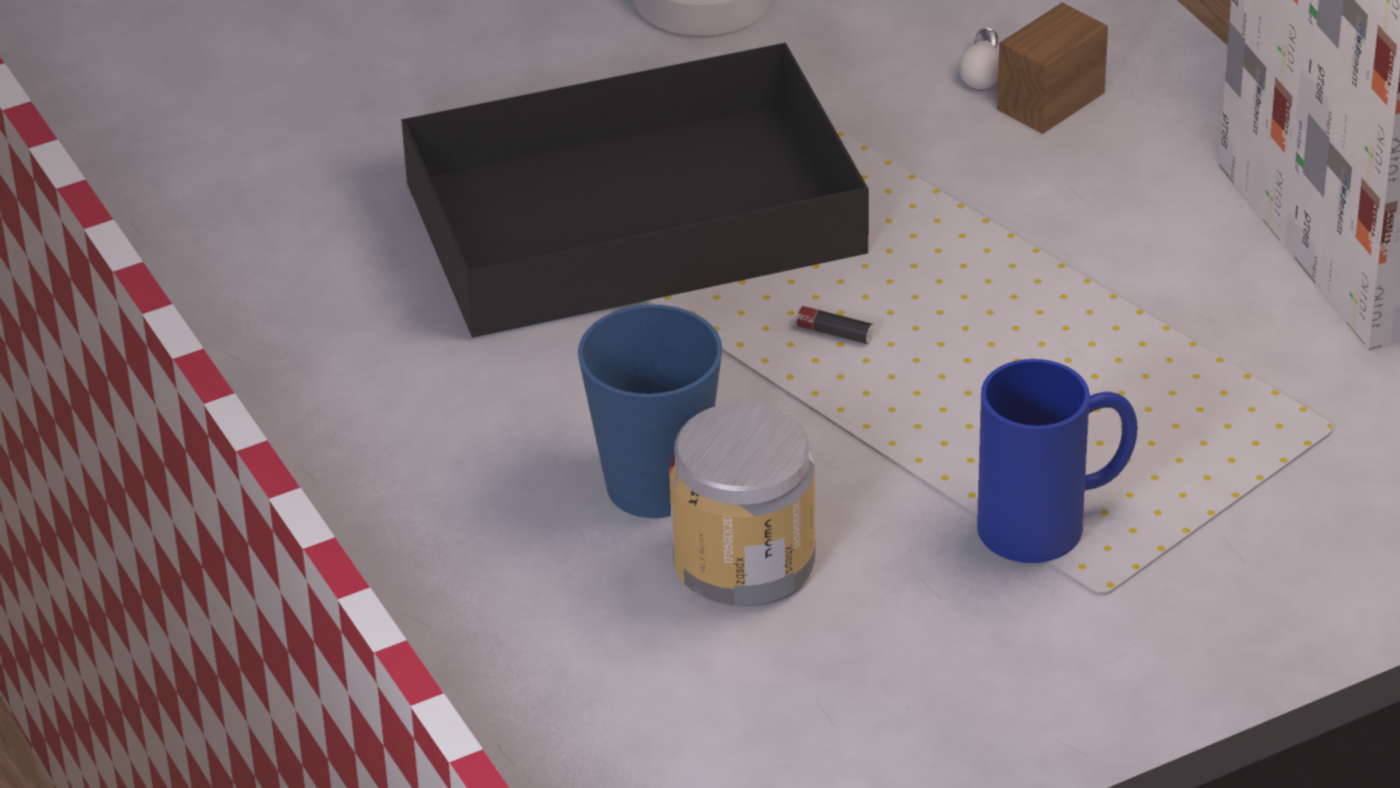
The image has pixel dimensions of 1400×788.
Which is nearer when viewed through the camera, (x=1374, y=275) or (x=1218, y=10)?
(x=1374, y=275)

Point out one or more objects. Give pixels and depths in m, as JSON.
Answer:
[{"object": "bulb", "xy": [981, 60], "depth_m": 2.825}, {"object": "cup", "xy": [646, 396], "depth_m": 2.426}]

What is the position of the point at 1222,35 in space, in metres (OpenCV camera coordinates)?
(0.526, -0.361, 4.012)

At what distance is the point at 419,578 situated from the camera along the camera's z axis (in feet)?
8.106

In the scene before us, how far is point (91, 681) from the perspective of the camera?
295.7 centimetres

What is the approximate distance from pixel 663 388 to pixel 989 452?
225 mm

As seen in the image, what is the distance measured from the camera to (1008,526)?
244.9cm

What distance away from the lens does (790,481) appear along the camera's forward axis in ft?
7.848

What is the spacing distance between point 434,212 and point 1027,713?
22.82 inches

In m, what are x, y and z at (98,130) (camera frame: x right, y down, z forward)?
(-0.428, -0.187, 2.835)

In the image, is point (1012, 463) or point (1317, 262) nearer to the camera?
point (1012, 463)

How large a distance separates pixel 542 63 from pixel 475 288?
1.041 ft

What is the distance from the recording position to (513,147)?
9.120 ft

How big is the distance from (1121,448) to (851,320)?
0.783 ft

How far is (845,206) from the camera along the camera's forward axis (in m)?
2.670

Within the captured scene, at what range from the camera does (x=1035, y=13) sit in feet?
9.570

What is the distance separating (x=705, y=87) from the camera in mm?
2798

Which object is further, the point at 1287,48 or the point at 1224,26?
the point at 1224,26
